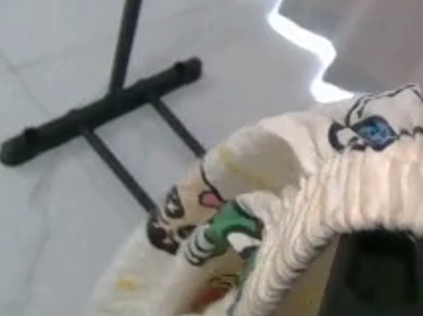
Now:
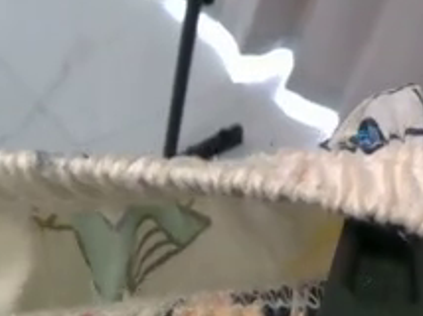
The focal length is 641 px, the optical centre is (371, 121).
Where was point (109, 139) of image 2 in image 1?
[53, 62]
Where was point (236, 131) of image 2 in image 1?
[194, 64]
